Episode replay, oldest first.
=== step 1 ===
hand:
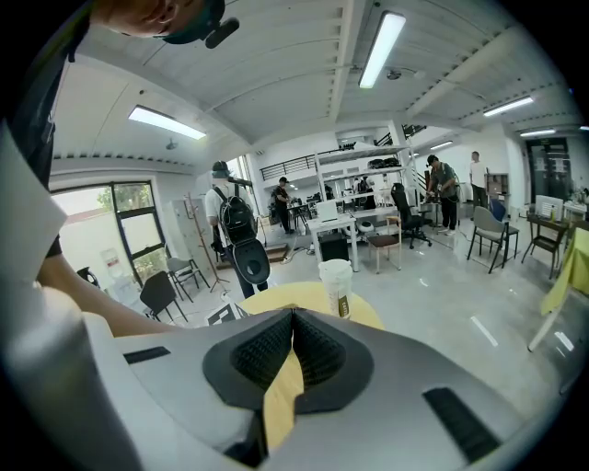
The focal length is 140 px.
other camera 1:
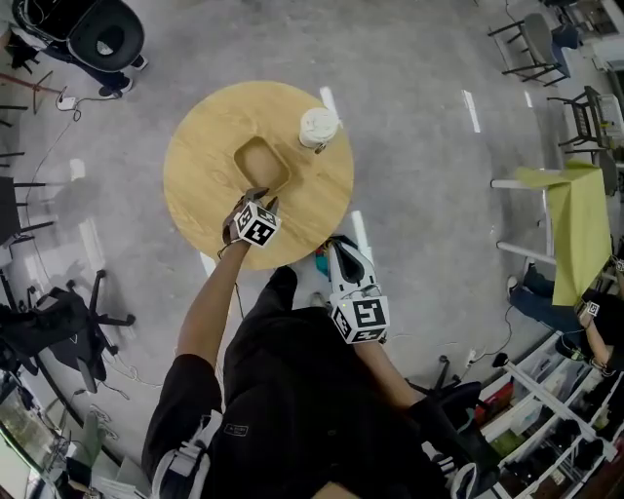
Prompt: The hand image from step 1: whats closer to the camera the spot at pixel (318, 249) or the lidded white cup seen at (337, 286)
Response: lidded white cup seen at (337, 286)

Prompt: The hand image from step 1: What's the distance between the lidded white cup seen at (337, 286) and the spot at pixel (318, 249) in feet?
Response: 4.9

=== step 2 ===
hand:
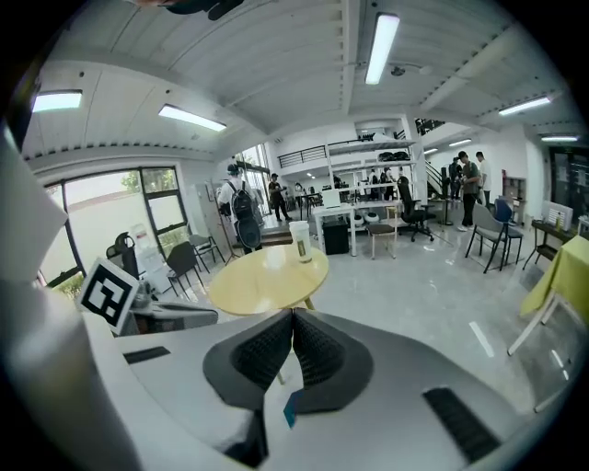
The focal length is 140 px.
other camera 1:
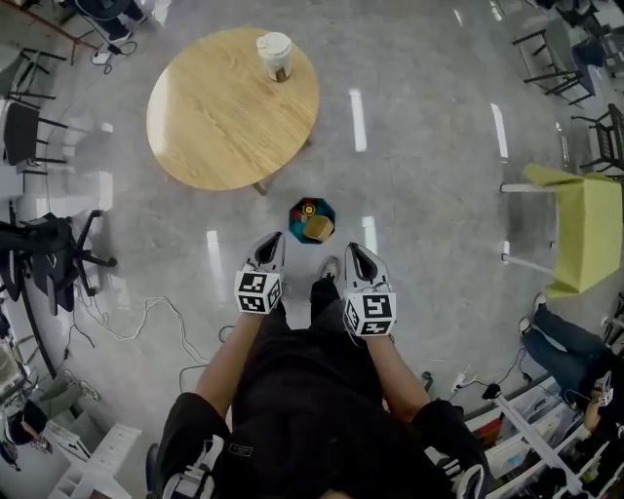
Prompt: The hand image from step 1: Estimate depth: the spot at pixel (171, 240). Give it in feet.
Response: 8.0

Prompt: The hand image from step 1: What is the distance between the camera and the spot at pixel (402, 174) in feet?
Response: 8.3

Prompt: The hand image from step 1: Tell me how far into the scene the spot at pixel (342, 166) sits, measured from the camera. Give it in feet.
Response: 21.8

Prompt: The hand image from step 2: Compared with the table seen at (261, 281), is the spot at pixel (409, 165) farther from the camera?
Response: Yes.

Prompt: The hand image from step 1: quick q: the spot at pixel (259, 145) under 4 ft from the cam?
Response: No.

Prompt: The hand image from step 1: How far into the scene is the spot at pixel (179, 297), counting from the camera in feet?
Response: 6.9

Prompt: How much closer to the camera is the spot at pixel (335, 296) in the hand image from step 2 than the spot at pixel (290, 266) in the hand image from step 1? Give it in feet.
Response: 4.1

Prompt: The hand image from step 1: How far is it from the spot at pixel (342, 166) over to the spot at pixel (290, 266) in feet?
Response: 21.4

